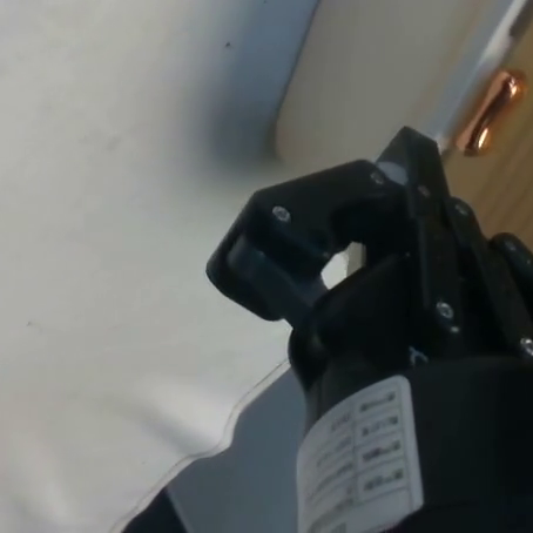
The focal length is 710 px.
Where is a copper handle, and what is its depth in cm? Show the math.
Pixel: (493, 108)
Edge pixels: (463, 154), (519, 70)
Size in the image = sqrt((519 - 463)**2 + (154 - 70)**2) = 101 px
Real size ~ 4.5 cm
Distance from the camera = focal length * real size / size in the image = 710 * 4.5 / 101 = 31.6 cm
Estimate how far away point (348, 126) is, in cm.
40.9
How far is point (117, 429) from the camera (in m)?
0.675
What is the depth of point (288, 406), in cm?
153.8
